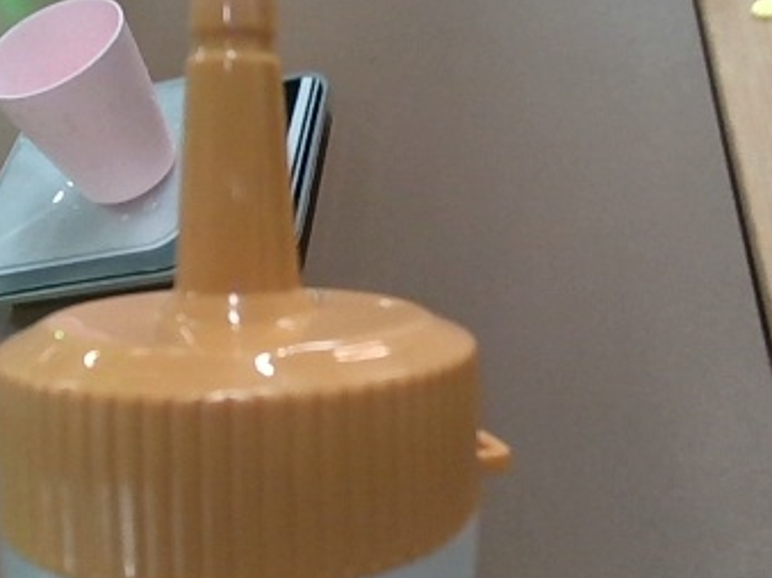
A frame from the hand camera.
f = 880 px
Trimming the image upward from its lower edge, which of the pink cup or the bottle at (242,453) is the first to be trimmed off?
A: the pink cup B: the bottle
B: the bottle
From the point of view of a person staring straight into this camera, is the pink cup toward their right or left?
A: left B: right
B: right
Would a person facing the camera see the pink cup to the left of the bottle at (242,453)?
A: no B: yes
A: no
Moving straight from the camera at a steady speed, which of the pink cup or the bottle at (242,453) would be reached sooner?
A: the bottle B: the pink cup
A: the bottle
